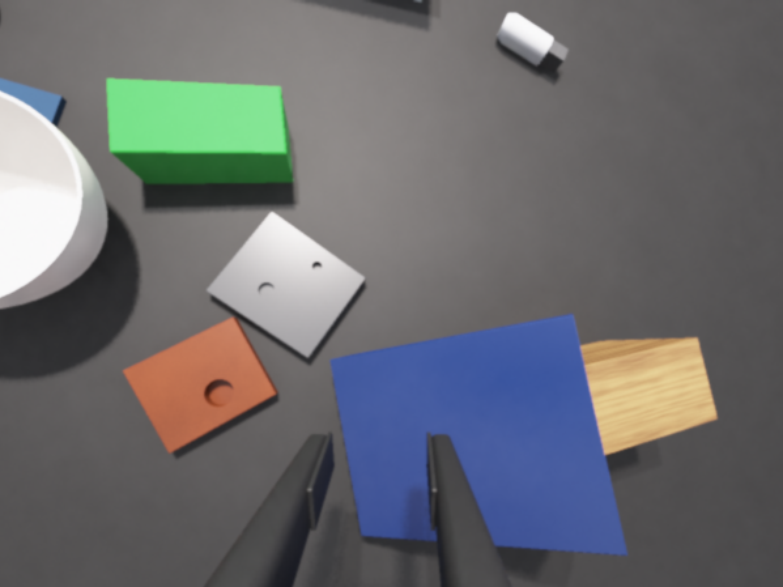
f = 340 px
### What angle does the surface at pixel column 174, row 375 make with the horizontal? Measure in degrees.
0 degrees

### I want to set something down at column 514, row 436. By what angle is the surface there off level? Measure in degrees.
37 degrees

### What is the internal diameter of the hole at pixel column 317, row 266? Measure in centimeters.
0.7 centimetres

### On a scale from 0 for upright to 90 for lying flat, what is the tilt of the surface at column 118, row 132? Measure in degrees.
90 degrees

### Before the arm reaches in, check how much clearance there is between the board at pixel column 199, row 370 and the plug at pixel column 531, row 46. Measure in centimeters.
29.9 centimetres

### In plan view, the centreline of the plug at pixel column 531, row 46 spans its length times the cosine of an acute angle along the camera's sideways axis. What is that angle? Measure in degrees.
24 degrees

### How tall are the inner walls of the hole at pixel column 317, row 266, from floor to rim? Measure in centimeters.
0.5 centimetres

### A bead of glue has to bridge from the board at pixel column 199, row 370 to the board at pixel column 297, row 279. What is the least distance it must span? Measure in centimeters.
0.4 centimetres

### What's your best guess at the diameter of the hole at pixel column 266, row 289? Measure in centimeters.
1.0 centimetres

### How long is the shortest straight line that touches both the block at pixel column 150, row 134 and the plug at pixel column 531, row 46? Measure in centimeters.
18.7 centimetres

